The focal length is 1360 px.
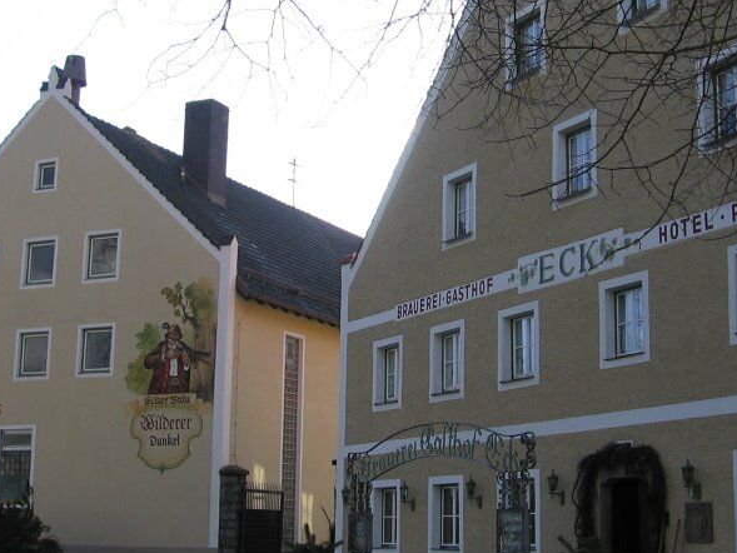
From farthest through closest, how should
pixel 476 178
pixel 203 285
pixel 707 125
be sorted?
1. pixel 203 285
2. pixel 476 178
3. pixel 707 125

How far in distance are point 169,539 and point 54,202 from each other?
31.5ft

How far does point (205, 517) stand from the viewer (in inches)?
1214

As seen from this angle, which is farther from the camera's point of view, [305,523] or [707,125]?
[305,523]

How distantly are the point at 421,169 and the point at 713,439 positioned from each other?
10.5 meters

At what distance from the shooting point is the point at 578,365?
75.0 ft

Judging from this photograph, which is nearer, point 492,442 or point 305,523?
point 492,442

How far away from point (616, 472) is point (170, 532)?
13281 mm

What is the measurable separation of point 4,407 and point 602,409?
18077mm

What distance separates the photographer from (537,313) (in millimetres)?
24009

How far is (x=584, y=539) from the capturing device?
51.3 ft

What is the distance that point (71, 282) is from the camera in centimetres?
3450

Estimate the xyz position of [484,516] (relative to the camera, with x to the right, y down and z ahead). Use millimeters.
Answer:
(2102, 4322, 24559)

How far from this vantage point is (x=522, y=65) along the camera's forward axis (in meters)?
9.11

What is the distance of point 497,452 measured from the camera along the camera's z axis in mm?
24366

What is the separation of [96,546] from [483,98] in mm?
15063

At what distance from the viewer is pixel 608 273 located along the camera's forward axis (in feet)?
73.0

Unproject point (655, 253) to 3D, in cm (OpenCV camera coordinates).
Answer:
(453, -36, 2130)

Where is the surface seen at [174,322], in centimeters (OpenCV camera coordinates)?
(-456, 107, 3241)

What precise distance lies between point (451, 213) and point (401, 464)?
5047mm

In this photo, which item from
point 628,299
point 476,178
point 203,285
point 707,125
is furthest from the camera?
point 203,285

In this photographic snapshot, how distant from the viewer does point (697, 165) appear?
18.8 meters

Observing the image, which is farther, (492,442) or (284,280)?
(284,280)
